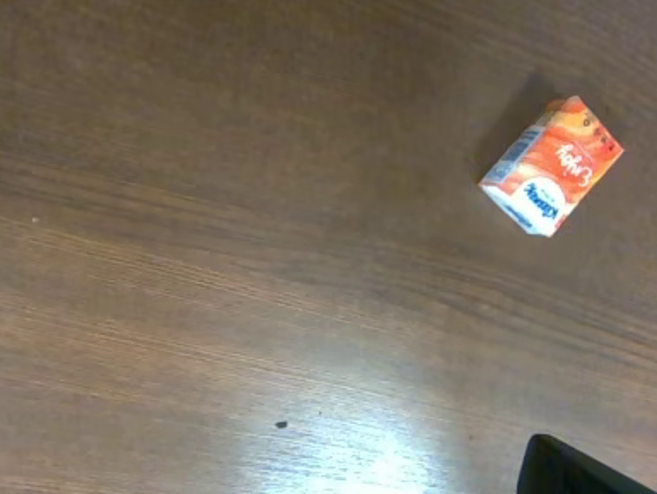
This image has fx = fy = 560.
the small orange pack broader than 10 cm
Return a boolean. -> false
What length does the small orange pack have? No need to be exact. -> 8 cm
